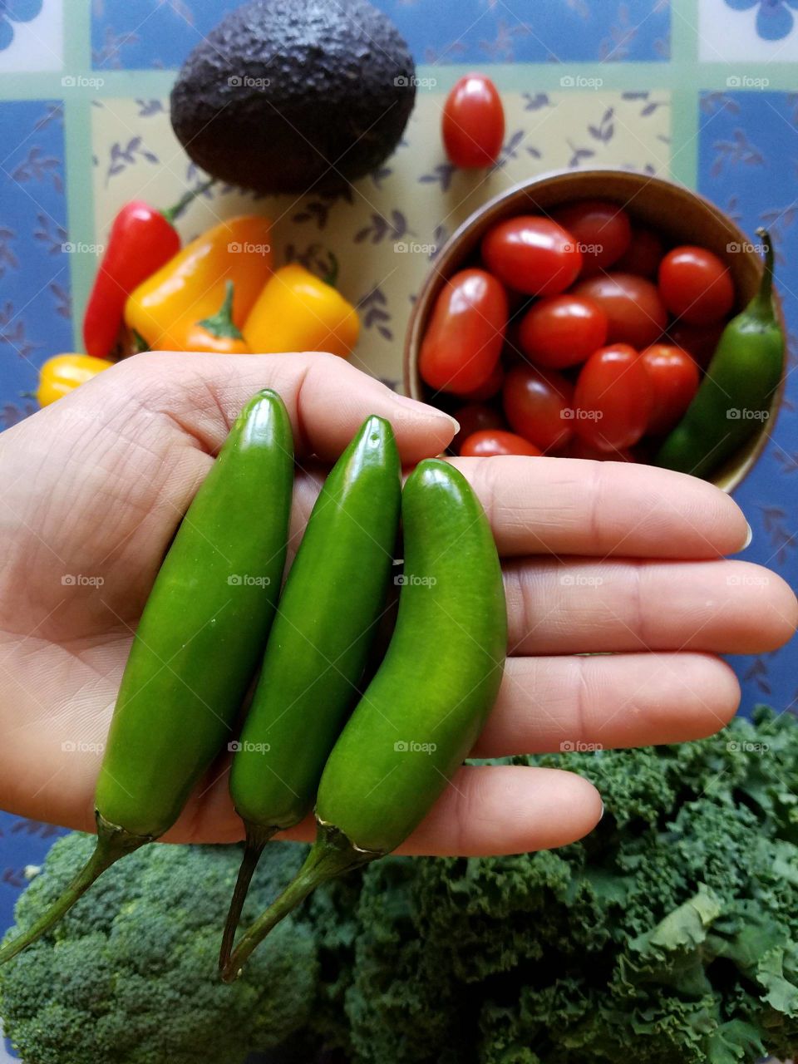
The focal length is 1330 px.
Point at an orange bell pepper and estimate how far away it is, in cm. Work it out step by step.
Location: (202, 282)
Edges: (136, 331), (270, 224)
Span in pixels = sqrt((270 - 136)^2 + (331 - 224)^2) = 171 px
Actual span: about 5.5 cm
Depth = focal length * actual span / span in pixels = 1330 * 5.5 / 171 = 42.8 cm
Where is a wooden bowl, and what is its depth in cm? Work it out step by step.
Location: (641, 209)
Edges: (452, 234), (778, 298)
Span in pixels = sqrt((778 - 452)^2 + (298 - 234)^2) = 332 px
Actual span: about 10.0 cm
Depth = focal length * actual span / span in pixels = 1330 * 10.0 / 332 = 40.1 cm
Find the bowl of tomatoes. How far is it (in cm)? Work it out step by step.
Location: (583, 317)
Edges: (405, 365), (762, 269)
Span in pixels = sqrt((762 - 405)^2 + (365 - 269)^2) = 370 px
Actual span: about 11.3 cm
Depth = focal length * actual span / span in pixels = 1330 * 11.3 / 370 = 40.6 cm
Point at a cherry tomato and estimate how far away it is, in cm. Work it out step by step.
Location: (464, 333)
Edges: (445, 391), (483, 270)
Span in pixels = sqrt((483 - 445)^2 + (391 - 270)^2) = 127 px
Actual span: about 3.8 cm
Depth = focal length * actual span / span in pixels = 1330 * 3.8 / 127 = 39.8 cm
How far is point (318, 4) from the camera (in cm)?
39.7
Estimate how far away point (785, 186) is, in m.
0.432
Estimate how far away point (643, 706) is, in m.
0.342
